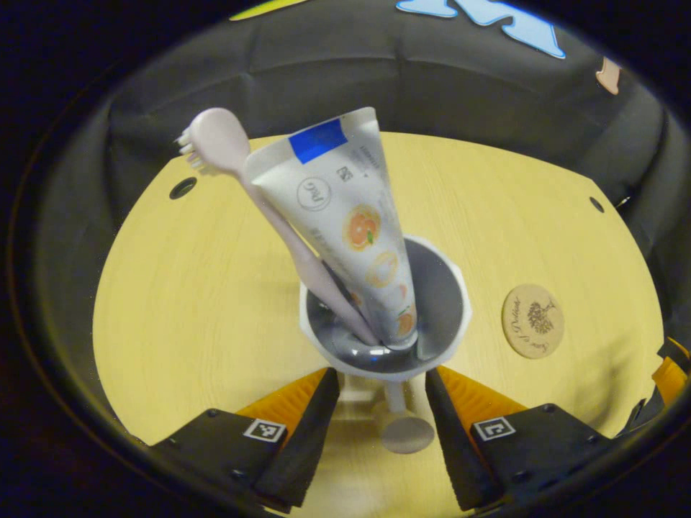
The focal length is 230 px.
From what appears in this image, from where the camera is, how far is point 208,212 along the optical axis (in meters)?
0.271

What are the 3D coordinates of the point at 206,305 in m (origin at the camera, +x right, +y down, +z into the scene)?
(-0.147, 0.052, 0.205)

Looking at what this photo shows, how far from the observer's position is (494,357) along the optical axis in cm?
16.2

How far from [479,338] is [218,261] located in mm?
281

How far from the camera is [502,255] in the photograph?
210 mm

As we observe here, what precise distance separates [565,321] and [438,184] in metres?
0.264

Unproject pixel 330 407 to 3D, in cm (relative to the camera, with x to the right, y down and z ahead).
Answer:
(-1.3, 10.0, 11.1)

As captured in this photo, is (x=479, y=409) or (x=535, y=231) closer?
(x=479, y=409)

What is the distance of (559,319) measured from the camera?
169mm

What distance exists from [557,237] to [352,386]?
1.113 ft

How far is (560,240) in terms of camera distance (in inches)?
8.64

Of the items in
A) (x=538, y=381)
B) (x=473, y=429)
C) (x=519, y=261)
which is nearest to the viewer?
(x=473, y=429)

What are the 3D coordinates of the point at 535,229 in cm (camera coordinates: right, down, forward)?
(25.2, -4.8, 23.0)

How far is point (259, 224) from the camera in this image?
0.833 feet

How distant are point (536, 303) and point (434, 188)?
0.207 m

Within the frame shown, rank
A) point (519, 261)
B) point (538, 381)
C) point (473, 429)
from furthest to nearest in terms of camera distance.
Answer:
point (519, 261)
point (538, 381)
point (473, 429)

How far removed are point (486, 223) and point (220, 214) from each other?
0.335 meters

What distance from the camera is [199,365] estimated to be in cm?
17.2

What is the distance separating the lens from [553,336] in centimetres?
16.1

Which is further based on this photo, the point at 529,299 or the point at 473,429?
the point at 529,299

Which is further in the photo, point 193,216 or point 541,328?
point 193,216

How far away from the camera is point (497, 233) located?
0.227m

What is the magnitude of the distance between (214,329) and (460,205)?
1.049ft
